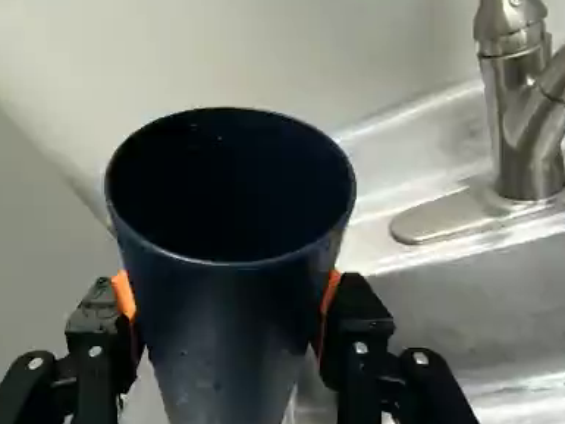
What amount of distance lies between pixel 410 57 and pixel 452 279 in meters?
0.241

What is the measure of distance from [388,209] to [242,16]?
0.918ft

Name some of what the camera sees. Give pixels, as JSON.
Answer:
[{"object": "dark blue cup", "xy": [226, 336]}]

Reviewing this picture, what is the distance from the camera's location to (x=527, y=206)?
36.7 cm

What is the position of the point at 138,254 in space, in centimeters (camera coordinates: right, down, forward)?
(-3.6, 1.1, 8.4)

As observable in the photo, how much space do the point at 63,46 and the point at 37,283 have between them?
11.05 inches

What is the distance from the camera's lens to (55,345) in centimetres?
34.1

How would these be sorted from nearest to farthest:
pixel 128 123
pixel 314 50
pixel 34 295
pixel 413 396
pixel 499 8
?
pixel 413 396, pixel 499 8, pixel 34 295, pixel 314 50, pixel 128 123

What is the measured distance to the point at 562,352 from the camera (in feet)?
1.419

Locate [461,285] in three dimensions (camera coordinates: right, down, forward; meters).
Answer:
(0.177, 0.073, 0.392)

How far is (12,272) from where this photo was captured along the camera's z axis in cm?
31.5

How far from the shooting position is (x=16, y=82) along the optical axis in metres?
0.400

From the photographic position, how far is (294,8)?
1.217 feet

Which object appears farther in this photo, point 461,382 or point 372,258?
point 461,382

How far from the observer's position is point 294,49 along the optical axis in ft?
1.302

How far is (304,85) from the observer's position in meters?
0.422

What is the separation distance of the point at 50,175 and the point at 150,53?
19.4 cm

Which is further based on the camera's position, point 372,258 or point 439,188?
point 439,188
